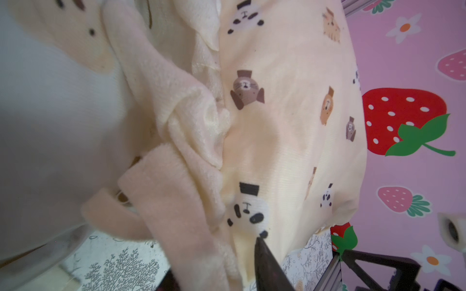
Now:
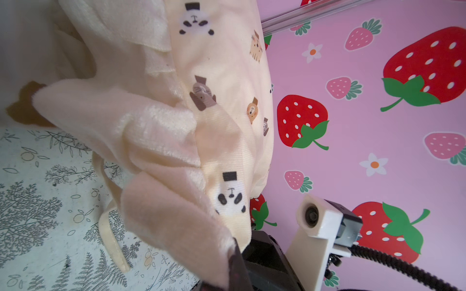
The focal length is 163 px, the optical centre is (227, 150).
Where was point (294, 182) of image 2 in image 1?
[396, 202]
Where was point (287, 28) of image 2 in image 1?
[357, 9]
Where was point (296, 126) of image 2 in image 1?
[390, 128]
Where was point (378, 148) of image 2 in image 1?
out of view
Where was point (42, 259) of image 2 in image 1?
out of view
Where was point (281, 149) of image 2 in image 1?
[370, 159]
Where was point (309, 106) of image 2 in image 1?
[410, 99]
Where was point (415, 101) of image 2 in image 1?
out of view
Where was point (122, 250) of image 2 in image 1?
out of view
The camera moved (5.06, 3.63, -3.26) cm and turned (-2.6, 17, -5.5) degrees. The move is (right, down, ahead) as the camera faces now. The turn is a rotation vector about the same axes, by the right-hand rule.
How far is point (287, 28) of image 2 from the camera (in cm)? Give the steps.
Match in image 1: (357, 9)
Lens distortion: small, but non-square pixels can throw off triangulation
Depth by eye ≈ 59.7 cm
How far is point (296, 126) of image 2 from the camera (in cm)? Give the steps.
Match in image 1: (390, 128)
Lens distortion: small
With the camera's turn undone = (390, 128) rotated by (2.6, -17, 5.5) degrees = (315, 136)
Shift in x = 315 − 296 = 19 px
Pixels from centre = 315 − 227 = 88 px
Depth = (focal length × move right − pixels from centre × move ahead) / shift = (163 × 5.06 − 88 × (-3.26)) / 19 = (824.78 − (-286.88)) / 19 = 1111.66 / 19 = 58.5 cm
